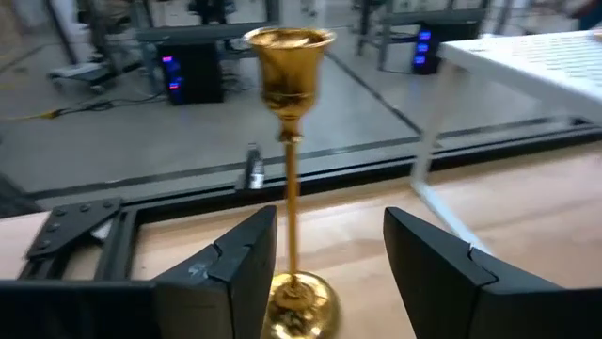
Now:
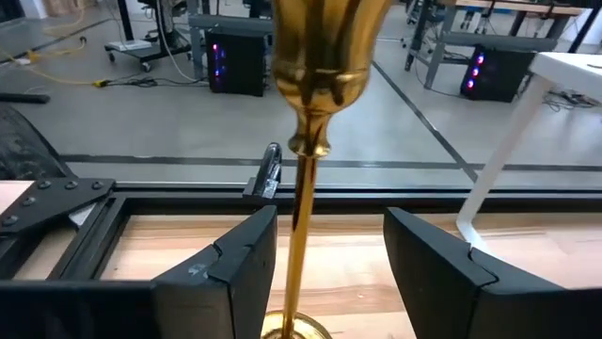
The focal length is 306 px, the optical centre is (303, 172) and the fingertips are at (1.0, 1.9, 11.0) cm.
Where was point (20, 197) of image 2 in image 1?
[44, 225]
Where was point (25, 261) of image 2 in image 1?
[63, 274]
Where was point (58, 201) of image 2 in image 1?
[79, 223]
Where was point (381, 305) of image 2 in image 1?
[361, 254]
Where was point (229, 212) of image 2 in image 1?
[227, 206]
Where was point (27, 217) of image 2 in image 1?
[57, 240]
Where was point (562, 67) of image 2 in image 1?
[457, 52]
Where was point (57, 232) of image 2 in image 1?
[80, 249]
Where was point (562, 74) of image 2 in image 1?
[461, 60]
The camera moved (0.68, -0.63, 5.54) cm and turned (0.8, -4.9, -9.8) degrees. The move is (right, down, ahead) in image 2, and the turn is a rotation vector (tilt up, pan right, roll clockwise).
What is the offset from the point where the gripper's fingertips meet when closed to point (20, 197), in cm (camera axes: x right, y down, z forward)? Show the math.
In image 1: (44, 225)
Lens distortion: small
Corrected for the turn = (44, 225) rotated by (-0.8, 4.9, 9.8) degrees = (80, 186)
Parallax in x = 80 − 20 = 60 px
Pixels from centre = 80 − 303 = -223 px
Depth = (focal length × move right − pixels from centre × move ahead) ÷ parallax = (306 × 0.68 − (-223) × 5.54) ÷ 60 = (208.08 − (-1235.42)) ÷ 60 = 1443.5 ÷ 60 = 24.1 cm
Right of the camera ≈ -22.6 cm
Down from the camera ≈ 2.0 cm
Offset = (right, down, depth) − fingertips = (-22.6, 2.0, 24.1) − (1.0, 1.9, 11.0) = (-23.6, 0.1, 13.1) cm
If I closed now, would that point be between the fingertips? no
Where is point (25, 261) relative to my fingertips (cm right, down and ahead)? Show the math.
In image 1: (63, 274)
Lens distortion: small
Corrected for the turn = (63, 274) rotated by (-0.8, 4.9, 9.8) degrees = (89, 234)
Parallax in x = 89 − 25 = 64 px
Pixels from centre = 89 − 303 = -214 px
Depth = (focal length × move right − pixels from centre × move ahead) ÷ parallax = (306 × 0.68 − (-214) × 5.54) ÷ 64 = (208.08 − (-1185.56)) ÷ 64 = 1393.64 ÷ 64 = 21.8 cm
Right of the camera ≈ -20.0 cm
Down from the camera ≈ 6.5 cm
Offset = (right, down, depth) − fingertips = (-20.0, 6.5, 21.8) − (1.0, 1.9, 11.0) = (-21.0, 4.6, 10.8) cm
If I closed now, would that point be between the fingertips? no
